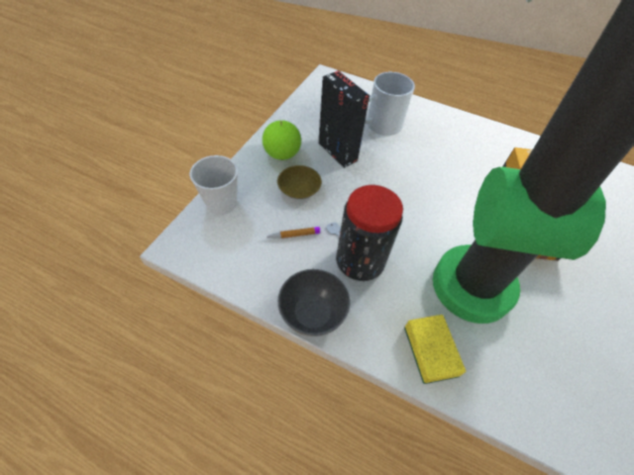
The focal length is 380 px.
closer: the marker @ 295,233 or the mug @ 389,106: marker
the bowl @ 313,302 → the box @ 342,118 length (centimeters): 34.2
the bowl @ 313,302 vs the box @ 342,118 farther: box
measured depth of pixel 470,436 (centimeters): 131.9
